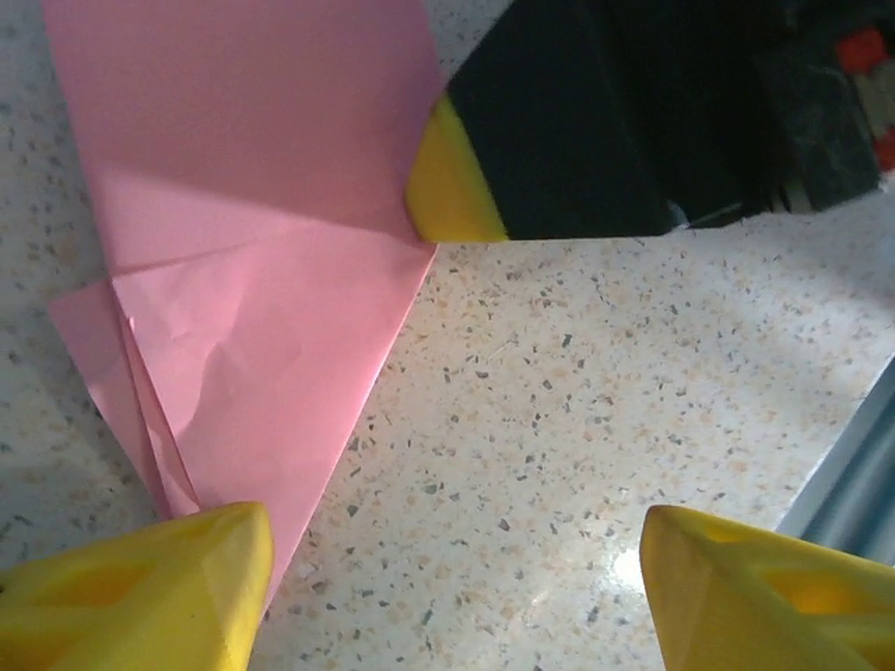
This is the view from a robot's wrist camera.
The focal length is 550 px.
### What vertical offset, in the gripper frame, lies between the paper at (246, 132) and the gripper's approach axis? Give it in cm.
5.5 cm up.

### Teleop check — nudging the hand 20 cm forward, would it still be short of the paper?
Nope.

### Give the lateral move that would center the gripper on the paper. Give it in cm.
5.7 cm left.

